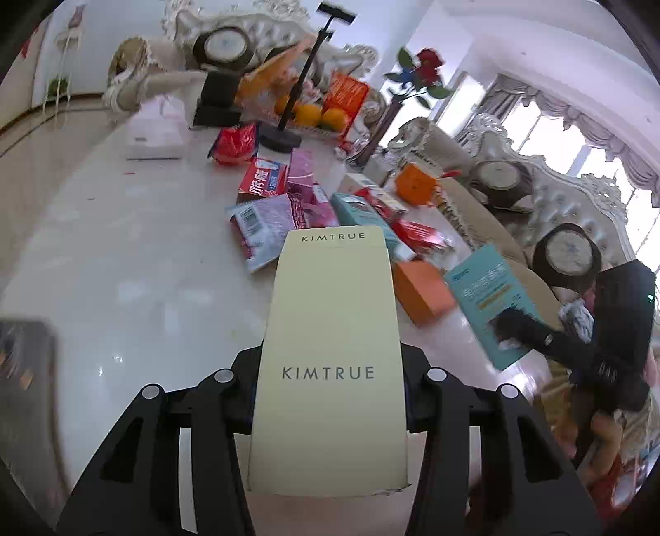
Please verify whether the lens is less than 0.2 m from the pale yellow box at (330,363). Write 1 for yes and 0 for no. 1
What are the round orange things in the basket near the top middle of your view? oranges
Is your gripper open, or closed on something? closed on a box
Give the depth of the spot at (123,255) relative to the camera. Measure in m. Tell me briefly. Around 0.157 m.
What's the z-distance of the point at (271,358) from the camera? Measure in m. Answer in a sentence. The depth is 0.077 m.
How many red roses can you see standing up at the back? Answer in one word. One
